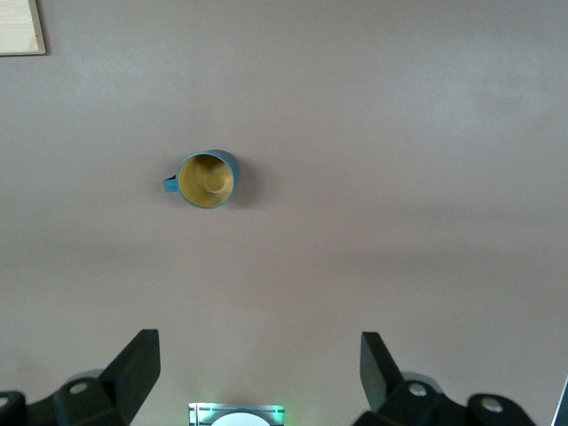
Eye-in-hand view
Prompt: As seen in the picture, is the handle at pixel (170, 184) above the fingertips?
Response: yes

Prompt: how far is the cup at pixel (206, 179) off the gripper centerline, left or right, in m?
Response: 0.120 left

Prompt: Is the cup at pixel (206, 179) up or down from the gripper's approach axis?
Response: up

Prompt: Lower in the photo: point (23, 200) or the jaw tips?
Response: the jaw tips

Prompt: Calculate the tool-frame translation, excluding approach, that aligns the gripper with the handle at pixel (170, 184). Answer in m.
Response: 0.156 left, 0.064 up

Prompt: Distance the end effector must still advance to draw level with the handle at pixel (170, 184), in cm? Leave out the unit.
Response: 35.3

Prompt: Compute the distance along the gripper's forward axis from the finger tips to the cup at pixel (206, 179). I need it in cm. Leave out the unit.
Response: 42.6

